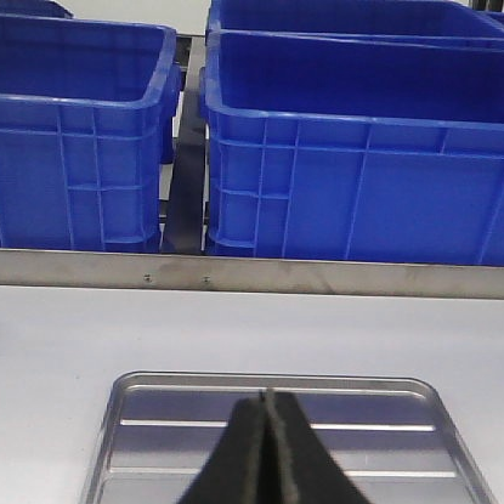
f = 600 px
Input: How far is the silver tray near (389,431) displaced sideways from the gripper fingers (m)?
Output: Approximately 0.087 m right.
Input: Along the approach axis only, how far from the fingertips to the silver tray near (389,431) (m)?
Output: Estimated 0.252 m.
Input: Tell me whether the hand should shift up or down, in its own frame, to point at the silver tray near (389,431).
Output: You'd move down.
